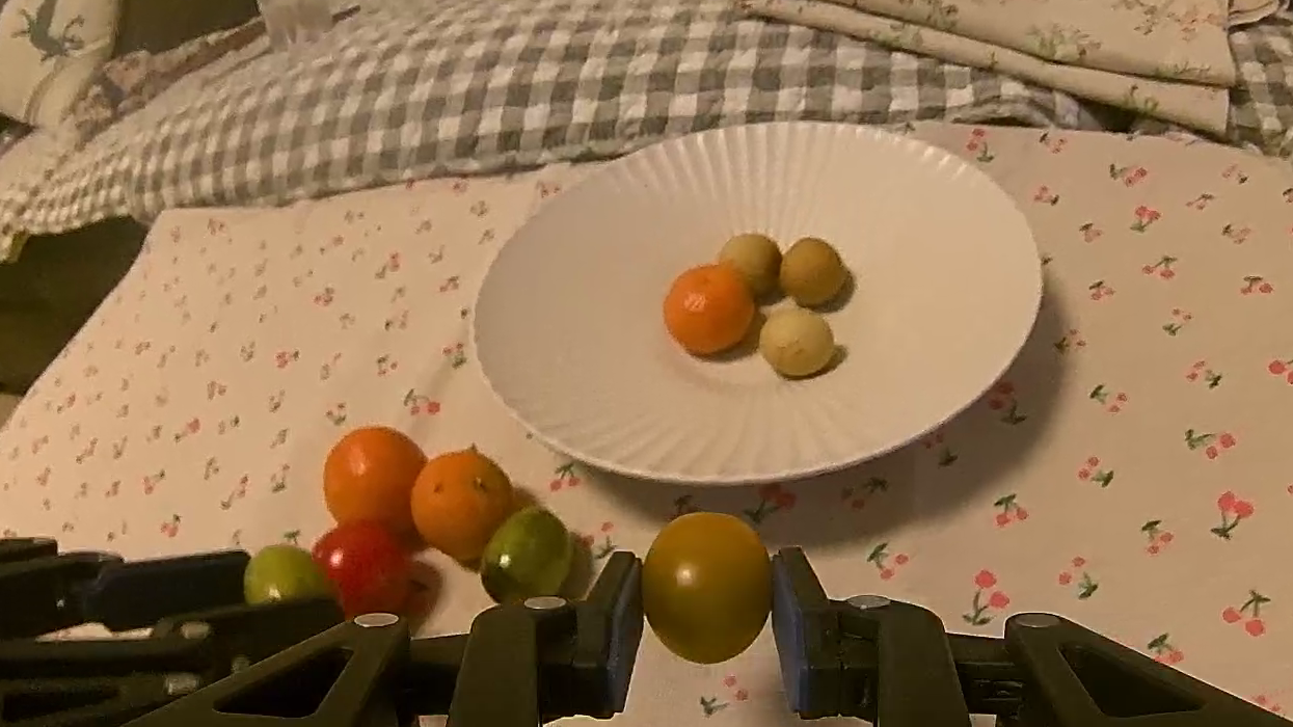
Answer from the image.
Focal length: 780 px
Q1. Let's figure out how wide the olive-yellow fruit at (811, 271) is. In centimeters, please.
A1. 3 centimeters

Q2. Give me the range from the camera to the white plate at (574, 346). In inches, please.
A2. 12 inches

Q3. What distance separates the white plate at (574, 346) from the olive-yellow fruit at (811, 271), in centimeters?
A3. 10 centimeters

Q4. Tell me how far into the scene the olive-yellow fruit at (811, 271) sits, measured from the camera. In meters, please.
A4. 0.30 meters

